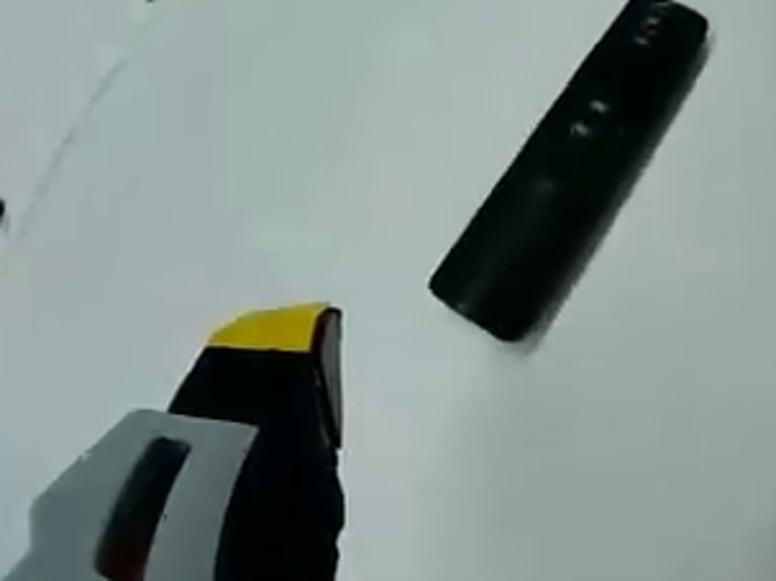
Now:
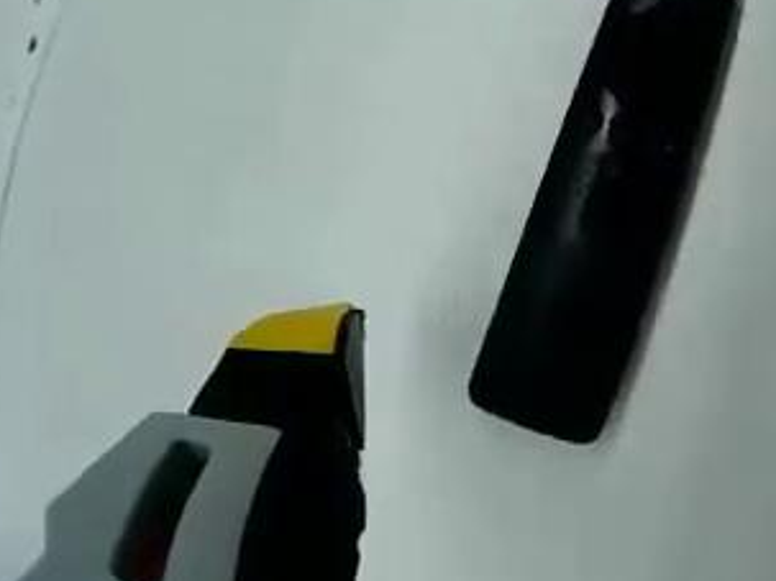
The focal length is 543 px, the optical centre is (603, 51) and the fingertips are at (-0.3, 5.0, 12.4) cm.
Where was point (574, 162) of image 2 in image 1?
[554, 142]
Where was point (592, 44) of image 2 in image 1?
[591, 65]
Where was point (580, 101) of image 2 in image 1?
[563, 103]
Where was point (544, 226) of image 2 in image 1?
[515, 181]
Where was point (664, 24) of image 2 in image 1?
[643, 56]
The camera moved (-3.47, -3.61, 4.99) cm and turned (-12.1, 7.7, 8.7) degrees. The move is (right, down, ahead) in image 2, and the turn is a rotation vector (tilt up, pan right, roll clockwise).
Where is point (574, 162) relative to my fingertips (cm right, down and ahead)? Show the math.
In image 1: (554, 142)
Lens distortion: small
With the camera's turn undone = (554, 142) rotated by (12.1, -7.7, -8.7) degrees = (486, 39)
Shift in y = 39 - 162 = -123 px
Pixels from centre = 39 - 51 = -12 px
Depth = (focal length * move down - pixels from centre * move ahead) / shift = (543 * (-3.61) - (-12) * 4.99) / (-123) = (-1960.23 - (-59.88)) / (-123) = -1900.35 / (-123) = 15.4 cm
Right of the camera = (x - centre x) * depth / focal length = (574 - 603) * 15.4 / 543 = -0.8 cm
Down from the camera = (y - centre y) * depth / focal length = (162 - 51) * 15.4 / 543 = 3.1 cm
Offset = (right, down, depth) - fingertips = (-0.8, 3.1, 15.4) - (-0.3, 5.0, 12.4) = (-0.5, -1.9, 3.0) cm
Between the fingers? no
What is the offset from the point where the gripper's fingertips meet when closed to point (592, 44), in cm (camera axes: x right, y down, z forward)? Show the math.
In image 1: (591, 65)
Lens distortion: small
With the camera's turn undone = (591, 65) rotated by (12.1, -7.7, -8.7) degrees = (510, -44)
Shift in y = -44 - 44 = -88 px
Pixels from centre = -44 - 51 = -95 px
Depth = (focal length * move down - pixels from centre * move ahead) / shift = (543 * (-3.61) - (-95) * 4.99) / (-88) = (-1960.23 - (-474.05)) / (-88) = -1486.18 / (-88) = 16.9 cm
Right of the camera = (x - centre x) * depth / focal length = (592 - 603) * 16.9 / 543 = -0.3 cm
Down from the camera = (y - centre y) * depth / focal length = (44 - 51) * 16.9 / 543 = -0.2 cm
Offset = (right, down, depth) - fingertips = (-0.3, -0.2, 16.9) - (-0.3, 5.0, 12.4) = (0.0, -5.2, 4.5) cm
Between the fingers? no
